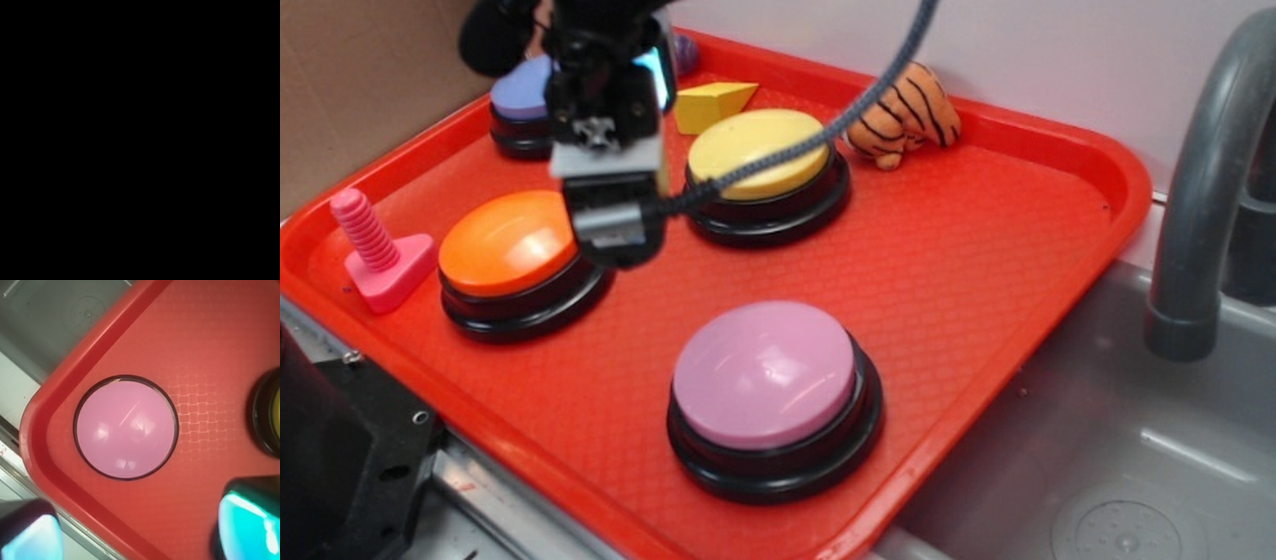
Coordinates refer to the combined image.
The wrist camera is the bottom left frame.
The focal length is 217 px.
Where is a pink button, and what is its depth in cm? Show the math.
Pixel: (126, 427)
Edges: (89, 390), (163, 464)
Size in pixels = √((163 - 89)² + (464 - 390)²) = 105 px
Physical size ≈ 7.5 cm
Depth = focal length × physical size / size in pixels = 217 × 7.5 / 105 = 15.5 cm
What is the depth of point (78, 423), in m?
0.15
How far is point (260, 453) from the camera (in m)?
0.20
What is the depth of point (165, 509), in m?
0.20
